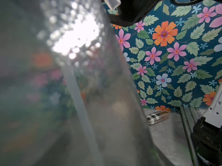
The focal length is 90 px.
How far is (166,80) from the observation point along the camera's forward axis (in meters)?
0.602

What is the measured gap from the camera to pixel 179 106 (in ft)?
2.054

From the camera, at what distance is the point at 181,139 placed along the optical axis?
44.9 centimetres

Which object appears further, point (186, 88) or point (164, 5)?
point (186, 88)

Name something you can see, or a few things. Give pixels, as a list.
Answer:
- dip tube (80,107)

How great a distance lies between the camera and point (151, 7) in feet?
0.413

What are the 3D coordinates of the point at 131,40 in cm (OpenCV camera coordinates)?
(12.8, -25.1, 59.3)

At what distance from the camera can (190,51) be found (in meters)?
0.511

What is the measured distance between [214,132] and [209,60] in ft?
1.232

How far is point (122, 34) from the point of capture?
1.961 ft

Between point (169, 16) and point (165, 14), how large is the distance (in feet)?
0.070

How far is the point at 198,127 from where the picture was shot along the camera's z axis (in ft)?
1.054

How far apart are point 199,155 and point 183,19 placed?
0.543m

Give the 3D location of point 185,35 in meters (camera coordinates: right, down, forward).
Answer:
(0.377, -0.224, 0.495)

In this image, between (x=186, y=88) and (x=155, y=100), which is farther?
(x=155, y=100)

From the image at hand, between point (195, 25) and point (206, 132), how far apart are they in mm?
448

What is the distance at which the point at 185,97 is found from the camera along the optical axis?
59.6 centimetres

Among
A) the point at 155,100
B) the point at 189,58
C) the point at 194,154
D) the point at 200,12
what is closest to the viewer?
the point at 194,154
